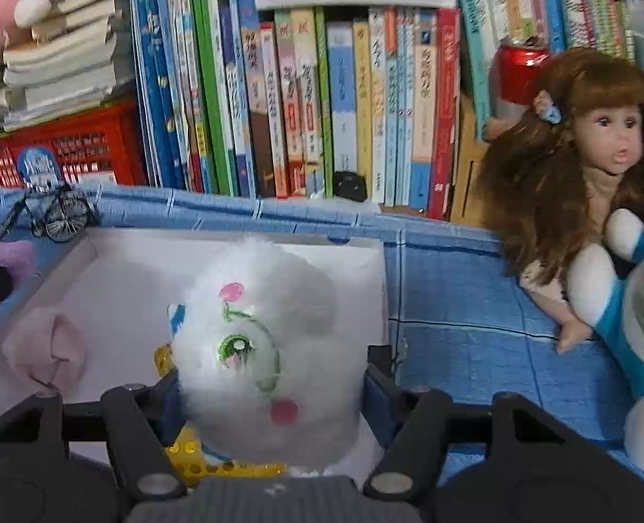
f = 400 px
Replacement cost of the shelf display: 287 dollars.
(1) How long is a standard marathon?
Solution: About 42.2 kilometres
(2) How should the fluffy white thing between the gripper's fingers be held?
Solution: Gently, with a light squeeze
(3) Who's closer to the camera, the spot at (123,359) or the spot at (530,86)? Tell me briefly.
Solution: The spot at (123,359) is closest.
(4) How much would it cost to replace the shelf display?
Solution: It would cost 287 dollars.
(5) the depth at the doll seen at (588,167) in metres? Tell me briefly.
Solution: Depth: 0.279 m.
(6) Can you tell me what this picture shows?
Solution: A black gripper is over a fluffy white object by a white box on a blue cloth, with a row of books behind, a long-haired doll on the right and a miniature bicycle on the left.
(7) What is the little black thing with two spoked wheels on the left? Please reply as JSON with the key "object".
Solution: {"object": "miniature bicycle"}
